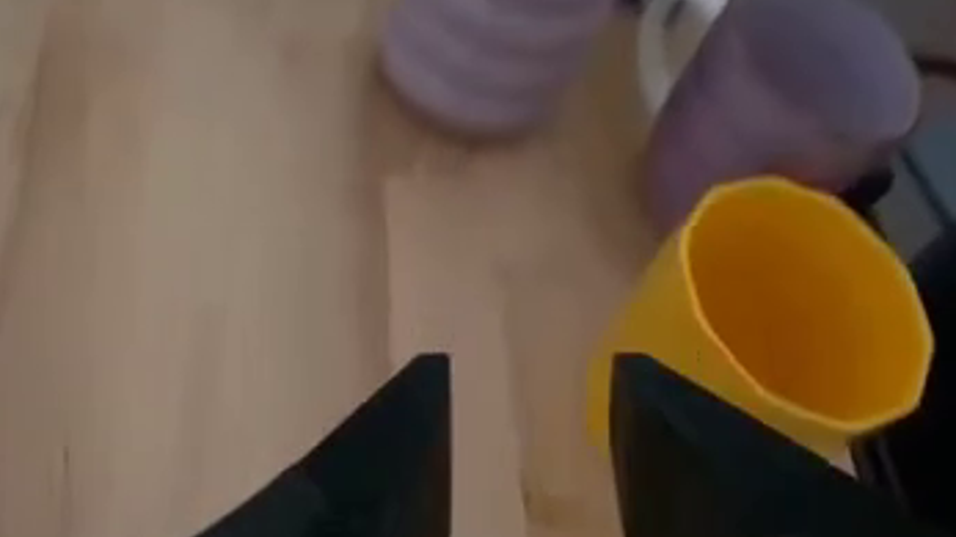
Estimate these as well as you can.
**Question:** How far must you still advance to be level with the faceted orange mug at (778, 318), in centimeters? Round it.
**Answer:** approx. 20 centimeters

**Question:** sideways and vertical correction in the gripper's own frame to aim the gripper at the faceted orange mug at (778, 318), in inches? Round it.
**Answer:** right by 4 inches and down by 3 inches

